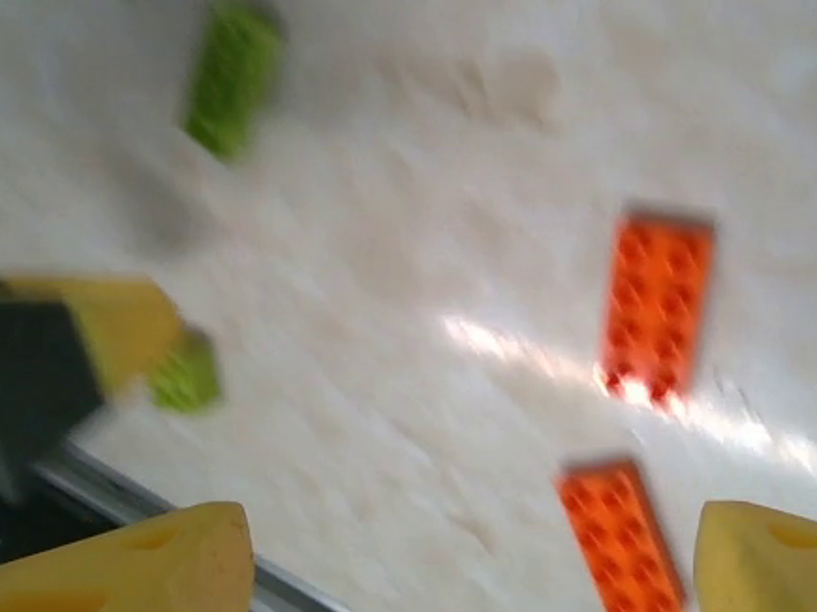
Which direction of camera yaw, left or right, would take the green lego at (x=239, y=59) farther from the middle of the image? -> right
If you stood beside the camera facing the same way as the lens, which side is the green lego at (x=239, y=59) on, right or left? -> left
